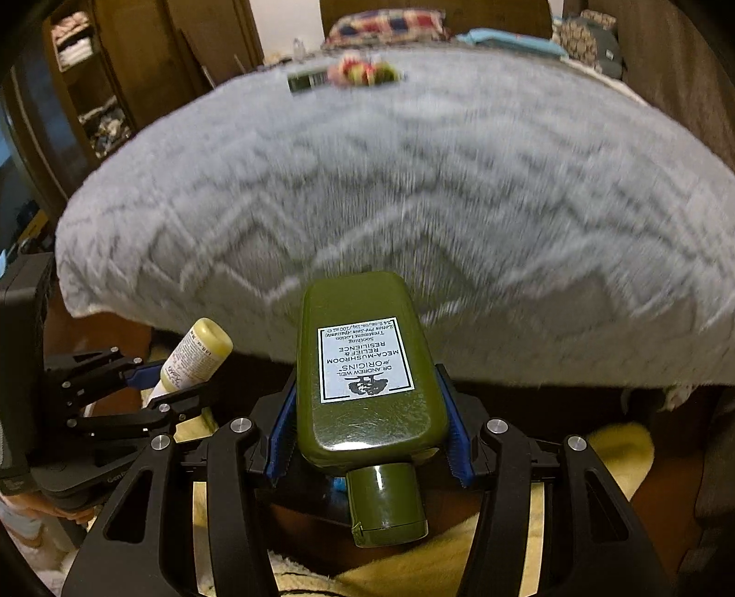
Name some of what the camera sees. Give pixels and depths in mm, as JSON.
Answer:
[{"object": "blanket", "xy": [413, 183], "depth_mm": 133}, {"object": "flat olive-green bottle", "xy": [367, 368], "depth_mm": 92}, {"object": "yellow bottle", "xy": [196, 359], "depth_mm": 134}, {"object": "small dark box", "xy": [308, 81], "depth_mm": 265}]

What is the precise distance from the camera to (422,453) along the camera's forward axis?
0.077m

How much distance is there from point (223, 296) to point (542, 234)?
21.3 centimetres

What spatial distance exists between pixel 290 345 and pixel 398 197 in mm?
147

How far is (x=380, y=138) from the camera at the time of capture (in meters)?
0.141

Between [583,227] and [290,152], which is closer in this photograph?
[583,227]

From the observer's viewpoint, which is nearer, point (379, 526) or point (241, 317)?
point (379, 526)

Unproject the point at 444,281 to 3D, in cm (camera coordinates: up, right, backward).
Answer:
(0.9, 3.9, -14.2)

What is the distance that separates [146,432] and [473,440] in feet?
0.492

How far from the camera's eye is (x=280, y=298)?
181 millimetres

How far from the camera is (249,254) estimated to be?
16.9 centimetres

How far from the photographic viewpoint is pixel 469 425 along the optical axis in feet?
0.253

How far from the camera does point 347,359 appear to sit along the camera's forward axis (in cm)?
9.5

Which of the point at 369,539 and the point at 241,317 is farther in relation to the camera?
the point at 241,317

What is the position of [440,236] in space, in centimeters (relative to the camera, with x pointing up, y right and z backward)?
(3.0, 3.5, -13.4)

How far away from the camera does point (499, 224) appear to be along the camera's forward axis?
125 millimetres

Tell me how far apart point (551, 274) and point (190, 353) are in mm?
195

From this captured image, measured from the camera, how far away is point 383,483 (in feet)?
0.239
